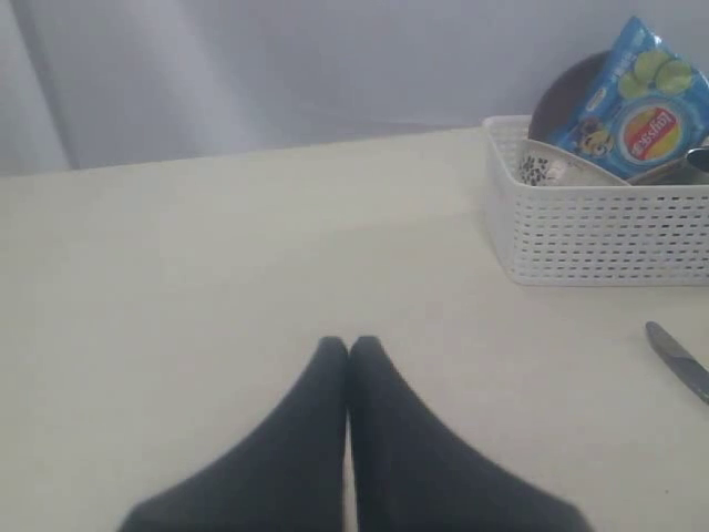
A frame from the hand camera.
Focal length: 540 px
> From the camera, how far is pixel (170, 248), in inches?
20.0in
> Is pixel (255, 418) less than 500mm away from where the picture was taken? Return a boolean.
true
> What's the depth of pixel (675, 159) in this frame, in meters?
0.404m
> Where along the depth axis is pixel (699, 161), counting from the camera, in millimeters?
398mm
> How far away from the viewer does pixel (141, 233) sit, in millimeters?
533mm
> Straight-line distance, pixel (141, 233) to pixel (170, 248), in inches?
1.8in
